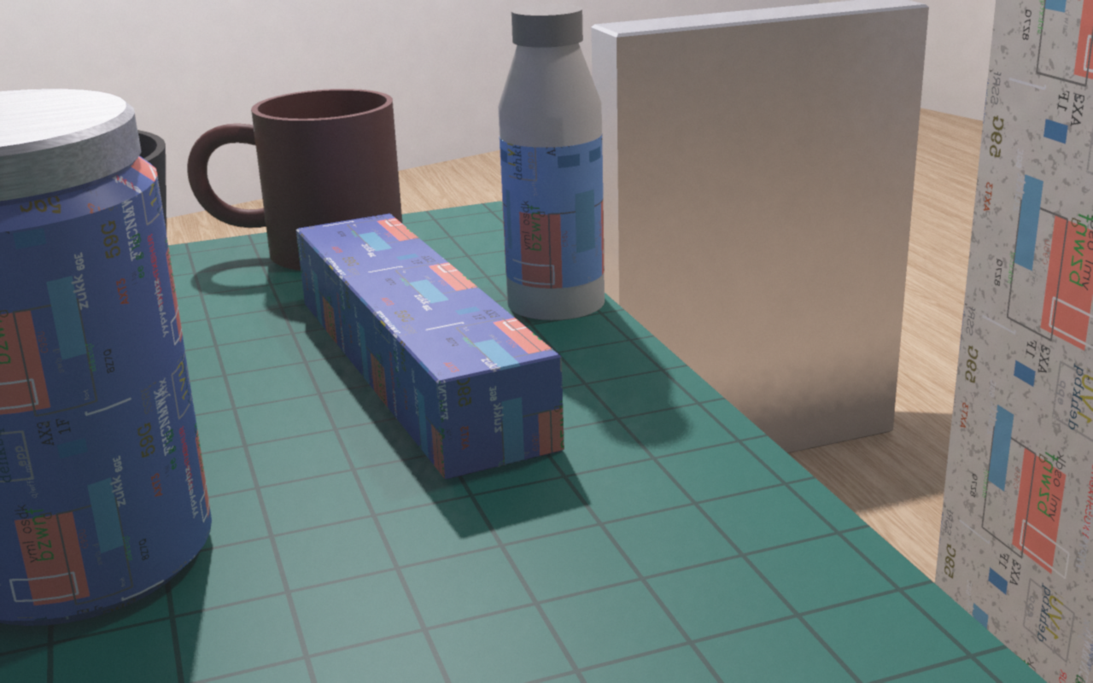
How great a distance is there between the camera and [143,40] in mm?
3095

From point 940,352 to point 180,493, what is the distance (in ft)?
7.027

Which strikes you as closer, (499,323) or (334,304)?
(499,323)

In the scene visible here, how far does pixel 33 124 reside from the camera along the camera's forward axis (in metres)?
0.333

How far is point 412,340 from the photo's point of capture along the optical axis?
45.1 cm

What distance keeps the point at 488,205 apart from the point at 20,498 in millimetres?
417

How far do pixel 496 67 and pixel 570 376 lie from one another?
329.3cm

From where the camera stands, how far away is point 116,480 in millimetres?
351

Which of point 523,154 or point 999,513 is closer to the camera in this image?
point 523,154

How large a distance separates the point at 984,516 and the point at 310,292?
55.8cm

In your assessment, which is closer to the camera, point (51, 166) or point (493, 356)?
point (51, 166)

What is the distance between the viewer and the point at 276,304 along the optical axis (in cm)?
59.2

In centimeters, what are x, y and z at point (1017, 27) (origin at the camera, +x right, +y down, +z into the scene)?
(29.5, -19.7, 79.4)

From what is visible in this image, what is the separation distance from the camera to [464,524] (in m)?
0.407

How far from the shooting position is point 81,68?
9.950 ft

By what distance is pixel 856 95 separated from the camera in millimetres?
1806

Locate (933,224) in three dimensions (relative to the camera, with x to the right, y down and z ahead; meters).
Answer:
(0.922, -0.277, 3.019)

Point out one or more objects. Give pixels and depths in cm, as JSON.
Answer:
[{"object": "mug", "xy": [308, 164], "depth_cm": 61.0}, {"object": "bottle", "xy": [552, 168], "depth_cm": 53.6}]
